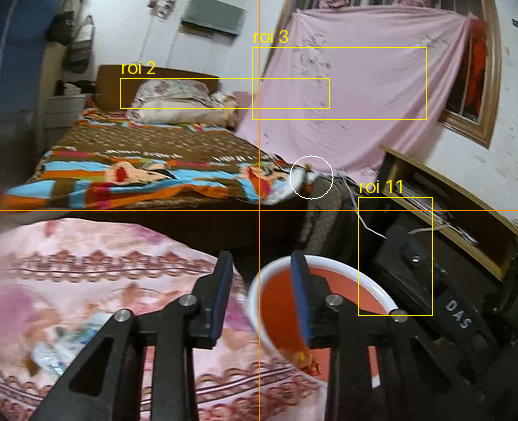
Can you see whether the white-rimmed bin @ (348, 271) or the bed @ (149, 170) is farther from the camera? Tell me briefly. The bed, by depth.
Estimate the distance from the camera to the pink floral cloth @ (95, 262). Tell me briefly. 19.5 cm.
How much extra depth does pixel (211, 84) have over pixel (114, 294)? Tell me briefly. Just about 200.3 cm.
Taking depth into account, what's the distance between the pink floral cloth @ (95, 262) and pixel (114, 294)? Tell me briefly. The distance is about 4.8 cm.
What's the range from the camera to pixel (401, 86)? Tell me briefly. Close to 77.9 cm.
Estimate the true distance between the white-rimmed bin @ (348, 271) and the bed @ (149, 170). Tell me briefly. 76.0 cm
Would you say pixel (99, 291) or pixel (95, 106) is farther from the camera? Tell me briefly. Probably pixel (95, 106).
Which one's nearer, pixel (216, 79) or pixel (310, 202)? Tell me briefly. Pixel (310, 202) is closest.
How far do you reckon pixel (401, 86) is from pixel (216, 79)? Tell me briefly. 205.6 cm or so.
